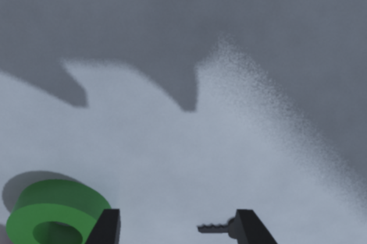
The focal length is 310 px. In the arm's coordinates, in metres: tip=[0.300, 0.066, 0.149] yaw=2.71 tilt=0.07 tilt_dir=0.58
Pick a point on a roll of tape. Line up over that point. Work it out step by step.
Roll of tape: pixel (55, 206)
Spot straight below the gripper: (175, 136)
Error right in the picture ≈ -0.069 m
Error up in the picture ≈ -0.041 m
Picture right, in the arm's axes = (cos(yaw), sin(yaw)) = (cos(2.71), sin(2.71)) = (-0.908, 0.418)
Picture up, in the arm's axes = (-sin(yaw), cos(yaw)) = (-0.418, -0.908)
Move = error right * picture right + error up * picture up = -0.069 * (-0.908, 0.418) + (-0.041) * (-0.418, -0.908) = (0.080, 0.008) m
Target = tip + move = (0.300, 0.066) + (0.080, 0.008) = (0.380, 0.074) m
Length of the move = sqrt(0.080^2 + 0.008^2) = 0.080 m
Lined up before the move (within 0.02 m)? 0.080 >= 0.02, so no
